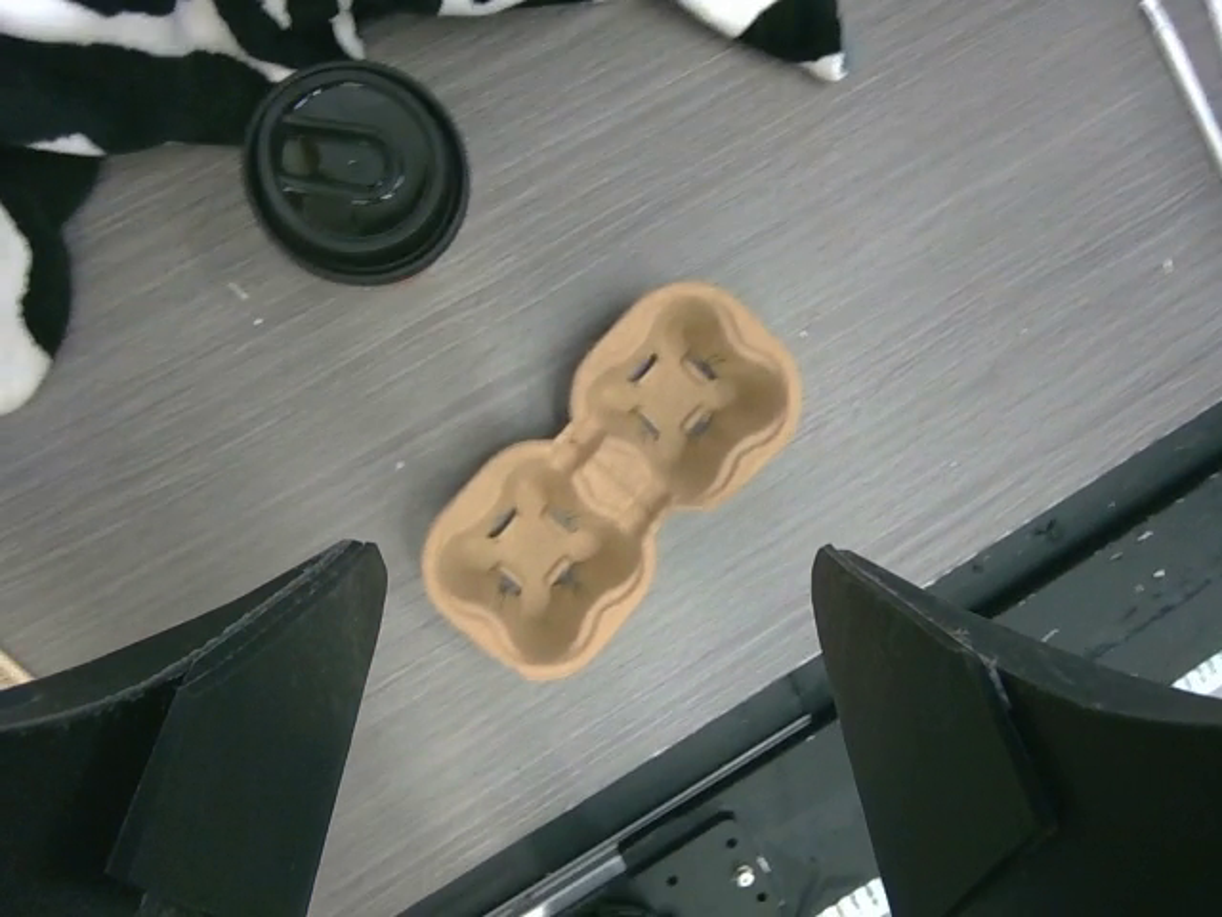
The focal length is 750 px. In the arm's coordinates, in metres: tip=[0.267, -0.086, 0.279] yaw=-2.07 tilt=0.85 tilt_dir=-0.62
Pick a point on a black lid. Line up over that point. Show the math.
Black lid: at (358, 180)
Spot straight below the gripper: (531, 481)
Error right in the image ≈ -0.073 m
Error up in the image ≈ 0.123 m
Image right, in the arm's axes = (cos(yaw), sin(yaw)) = (cos(-2.07), sin(-2.07)) = (-0.479, -0.878)
Image up, in the arm's axes = (-sin(yaw), cos(yaw)) = (0.878, -0.479)
Move = error right * image right + error up * image up = -0.073 * (-0.479, -0.878) + 0.123 * (0.878, -0.479) = (0.143, 0.005) m
Target = tip + move = (0.267, -0.086) + (0.143, 0.005) = (0.410, -0.081) m
Distance to move = sqrt(0.143^2 + 0.005^2) = 0.143 m
Already lined up (within 0.02 m)? 0.143 >= 0.02, so no
